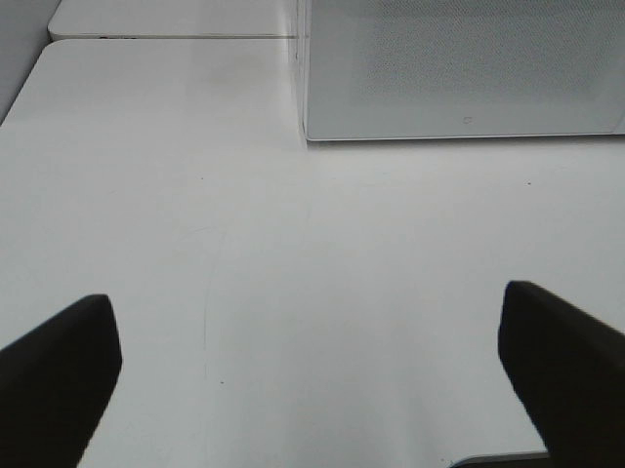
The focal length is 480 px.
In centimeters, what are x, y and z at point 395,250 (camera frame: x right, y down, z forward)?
(8.1, 3.6, 45.7)

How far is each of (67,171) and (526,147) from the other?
1.680 feet

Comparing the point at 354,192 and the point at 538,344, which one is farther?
the point at 354,192

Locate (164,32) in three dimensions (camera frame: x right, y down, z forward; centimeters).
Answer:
(-21.8, -26.9, 72.5)

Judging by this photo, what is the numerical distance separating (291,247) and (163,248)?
120 mm

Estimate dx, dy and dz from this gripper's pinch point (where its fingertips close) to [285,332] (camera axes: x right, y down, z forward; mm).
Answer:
(-21, 68, 276)

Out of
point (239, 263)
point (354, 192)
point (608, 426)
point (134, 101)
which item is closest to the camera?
point (608, 426)

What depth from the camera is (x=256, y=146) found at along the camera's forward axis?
55.4cm

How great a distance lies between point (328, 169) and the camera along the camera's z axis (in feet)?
1.741

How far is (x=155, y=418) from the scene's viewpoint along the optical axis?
0.350 m

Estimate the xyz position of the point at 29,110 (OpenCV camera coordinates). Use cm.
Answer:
(-34.1, -12.4, 59.2)

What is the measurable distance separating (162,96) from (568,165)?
49.1 cm

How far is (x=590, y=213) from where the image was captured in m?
0.492

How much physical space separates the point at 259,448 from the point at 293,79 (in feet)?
1.524

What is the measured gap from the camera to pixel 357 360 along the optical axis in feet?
1.256

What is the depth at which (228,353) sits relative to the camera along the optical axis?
38.4 centimetres

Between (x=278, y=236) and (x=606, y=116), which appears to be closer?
(x=278, y=236)

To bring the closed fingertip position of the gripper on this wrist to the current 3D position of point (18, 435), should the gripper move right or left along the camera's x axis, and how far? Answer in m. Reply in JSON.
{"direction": "left", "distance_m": 0.049}

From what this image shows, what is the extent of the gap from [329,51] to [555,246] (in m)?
0.283

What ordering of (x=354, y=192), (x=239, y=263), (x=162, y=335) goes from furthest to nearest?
(x=354, y=192) → (x=239, y=263) → (x=162, y=335)

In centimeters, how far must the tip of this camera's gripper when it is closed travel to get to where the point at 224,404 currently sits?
26.9

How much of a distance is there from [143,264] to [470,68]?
36.9 centimetres

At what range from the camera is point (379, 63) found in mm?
473

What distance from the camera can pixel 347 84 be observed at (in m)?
0.486

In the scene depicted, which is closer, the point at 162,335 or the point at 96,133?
the point at 162,335

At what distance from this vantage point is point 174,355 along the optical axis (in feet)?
1.254

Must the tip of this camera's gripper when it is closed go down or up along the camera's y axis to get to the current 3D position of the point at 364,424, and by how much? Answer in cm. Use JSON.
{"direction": "down", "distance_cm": 12.1}
